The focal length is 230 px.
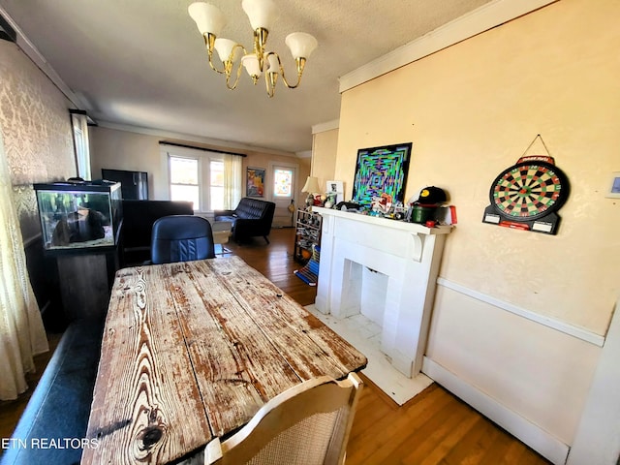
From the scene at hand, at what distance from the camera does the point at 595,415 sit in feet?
3.55

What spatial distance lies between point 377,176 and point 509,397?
1.69 m

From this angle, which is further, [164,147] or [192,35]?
[164,147]

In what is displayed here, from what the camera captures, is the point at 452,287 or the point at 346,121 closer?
the point at 452,287

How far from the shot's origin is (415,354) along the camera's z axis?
1.71 metres

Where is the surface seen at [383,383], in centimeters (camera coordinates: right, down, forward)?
(52, 108, 167)

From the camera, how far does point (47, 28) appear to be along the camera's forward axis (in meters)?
1.76

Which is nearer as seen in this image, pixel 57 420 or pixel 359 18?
pixel 57 420

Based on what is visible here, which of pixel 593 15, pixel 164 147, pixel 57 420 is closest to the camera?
pixel 57 420

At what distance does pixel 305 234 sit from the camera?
4.00 meters

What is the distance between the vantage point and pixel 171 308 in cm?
114

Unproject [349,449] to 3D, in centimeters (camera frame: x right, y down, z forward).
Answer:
(21, 114, 123)

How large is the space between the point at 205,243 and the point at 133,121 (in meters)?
4.27

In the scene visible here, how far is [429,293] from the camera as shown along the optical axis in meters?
1.64

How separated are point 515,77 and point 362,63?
1.15 m

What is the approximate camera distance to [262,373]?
789mm

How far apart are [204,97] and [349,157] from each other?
2095mm

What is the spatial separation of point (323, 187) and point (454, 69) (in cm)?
257

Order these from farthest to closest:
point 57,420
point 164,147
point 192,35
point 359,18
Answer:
point 164,147 → point 192,35 → point 359,18 → point 57,420

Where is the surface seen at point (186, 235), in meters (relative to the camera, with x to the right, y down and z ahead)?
(-1.05, 0.03, 1.99)

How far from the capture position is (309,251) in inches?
155

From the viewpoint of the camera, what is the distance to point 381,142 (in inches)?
78.0

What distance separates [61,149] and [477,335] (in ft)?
15.1
